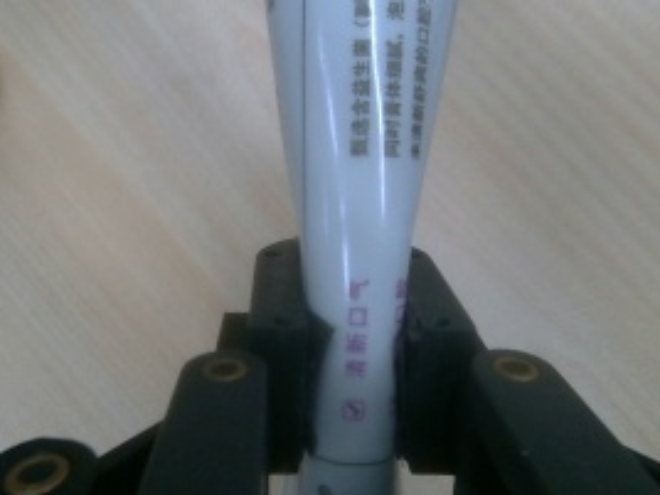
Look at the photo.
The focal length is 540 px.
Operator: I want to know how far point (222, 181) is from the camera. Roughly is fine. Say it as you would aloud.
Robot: eighteen centimetres
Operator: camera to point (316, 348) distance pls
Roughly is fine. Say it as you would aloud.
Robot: eight centimetres
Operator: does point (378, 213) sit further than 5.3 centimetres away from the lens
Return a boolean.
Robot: true
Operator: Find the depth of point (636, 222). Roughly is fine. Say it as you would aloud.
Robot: nineteen centimetres
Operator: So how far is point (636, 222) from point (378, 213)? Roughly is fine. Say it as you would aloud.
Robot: fifteen centimetres
